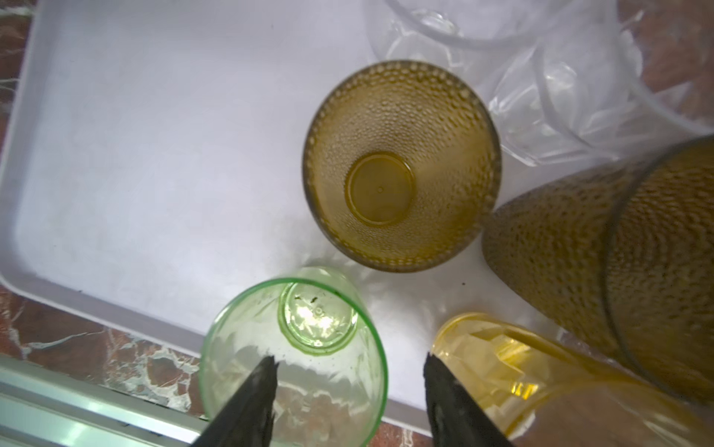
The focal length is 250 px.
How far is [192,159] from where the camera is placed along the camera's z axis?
175 millimetres

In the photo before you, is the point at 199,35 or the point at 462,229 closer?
the point at 462,229

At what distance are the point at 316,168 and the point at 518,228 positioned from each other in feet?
0.330

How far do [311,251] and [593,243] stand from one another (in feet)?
0.463

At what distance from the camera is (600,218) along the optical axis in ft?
0.254

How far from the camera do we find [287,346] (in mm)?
172

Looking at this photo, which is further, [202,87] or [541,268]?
[202,87]

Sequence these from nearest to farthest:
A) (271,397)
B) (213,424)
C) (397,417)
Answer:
(213,424) < (271,397) < (397,417)

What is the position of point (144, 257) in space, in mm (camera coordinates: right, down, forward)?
(-144, 21, 179)

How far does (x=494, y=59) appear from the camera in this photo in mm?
167

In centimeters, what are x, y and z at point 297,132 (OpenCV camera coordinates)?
(-3.4, -5.9, 17.2)

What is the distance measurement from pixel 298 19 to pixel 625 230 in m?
0.225

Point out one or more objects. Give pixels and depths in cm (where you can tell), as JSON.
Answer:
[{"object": "light green see-through tumbler", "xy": [294, 348]}, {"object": "flat pale lilac tray", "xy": [154, 155], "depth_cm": 17.6}]

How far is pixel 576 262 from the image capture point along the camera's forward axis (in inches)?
3.25

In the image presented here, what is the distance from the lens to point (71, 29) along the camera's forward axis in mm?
175

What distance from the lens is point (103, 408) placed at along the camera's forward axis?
0.185m

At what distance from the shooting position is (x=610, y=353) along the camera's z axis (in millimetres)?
81

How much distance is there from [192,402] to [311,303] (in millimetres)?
113
